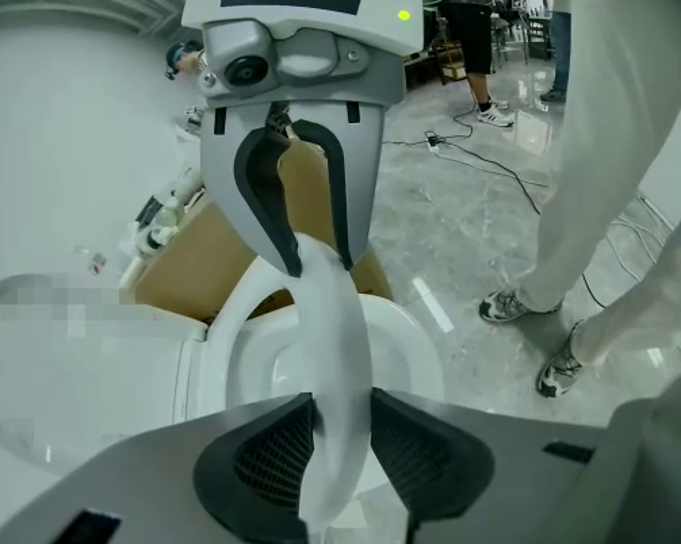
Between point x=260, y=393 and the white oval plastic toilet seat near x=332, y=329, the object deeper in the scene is point x=260, y=393.
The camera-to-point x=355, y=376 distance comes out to 0.099 m.
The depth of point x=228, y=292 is 0.446 m.
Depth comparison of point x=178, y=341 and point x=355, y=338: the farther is point x=178, y=341.
